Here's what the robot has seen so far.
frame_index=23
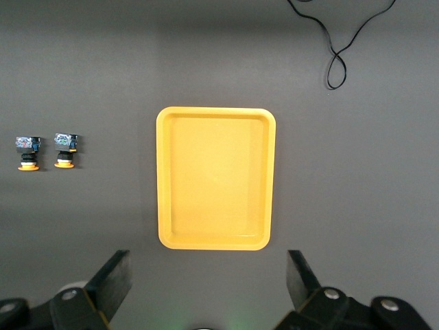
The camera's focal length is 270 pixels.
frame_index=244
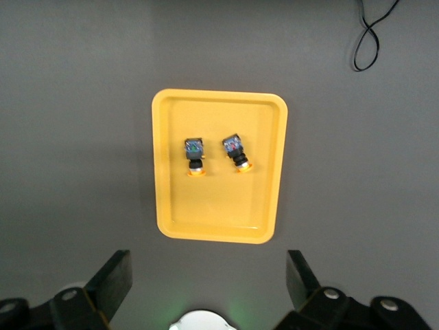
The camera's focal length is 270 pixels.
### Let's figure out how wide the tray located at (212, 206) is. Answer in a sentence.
It measures about 0.269 m.

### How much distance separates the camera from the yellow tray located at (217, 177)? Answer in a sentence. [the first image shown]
It's roughly 0.638 m from the lens.

